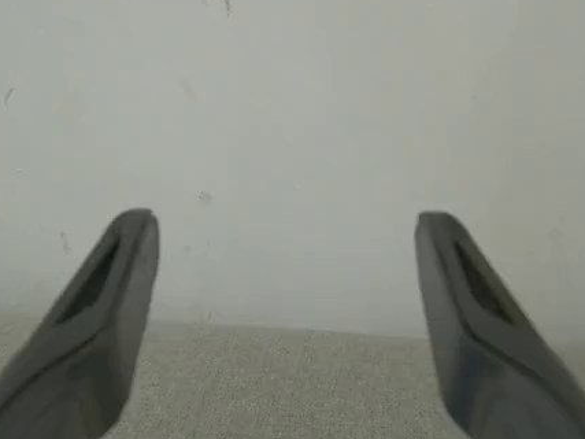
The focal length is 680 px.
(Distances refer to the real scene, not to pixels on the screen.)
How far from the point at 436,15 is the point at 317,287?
237mm

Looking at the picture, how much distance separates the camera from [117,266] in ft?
0.306

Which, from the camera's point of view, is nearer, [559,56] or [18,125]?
[559,56]

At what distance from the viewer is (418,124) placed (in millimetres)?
479

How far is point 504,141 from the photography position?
47.6cm

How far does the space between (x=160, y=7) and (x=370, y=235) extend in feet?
0.760

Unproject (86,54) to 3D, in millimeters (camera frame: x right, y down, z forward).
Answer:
(-152, -122, 486)

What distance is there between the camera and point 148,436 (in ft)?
1.110

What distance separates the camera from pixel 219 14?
45.8 centimetres

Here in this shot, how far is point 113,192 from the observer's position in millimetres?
542

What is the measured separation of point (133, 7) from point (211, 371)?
25.5cm

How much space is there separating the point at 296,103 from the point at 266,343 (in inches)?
6.74

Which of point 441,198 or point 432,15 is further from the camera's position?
point 441,198

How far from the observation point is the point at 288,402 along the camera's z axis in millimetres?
366

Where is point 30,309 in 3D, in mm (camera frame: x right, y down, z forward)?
(-233, 79, 610)

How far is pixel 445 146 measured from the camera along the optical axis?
1.587ft

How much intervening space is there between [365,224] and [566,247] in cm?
15.1

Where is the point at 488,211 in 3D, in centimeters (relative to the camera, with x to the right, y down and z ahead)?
(14.5, -0.6, 50.4)

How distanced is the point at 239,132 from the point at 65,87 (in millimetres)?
137

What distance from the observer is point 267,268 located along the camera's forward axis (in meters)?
0.556

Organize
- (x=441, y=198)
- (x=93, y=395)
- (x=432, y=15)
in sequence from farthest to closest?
(x=441, y=198) > (x=432, y=15) > (x=93, y=395)

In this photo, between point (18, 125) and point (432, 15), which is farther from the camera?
point (18, 125)

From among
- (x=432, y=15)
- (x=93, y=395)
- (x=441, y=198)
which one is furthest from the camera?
(x=441, y=198)
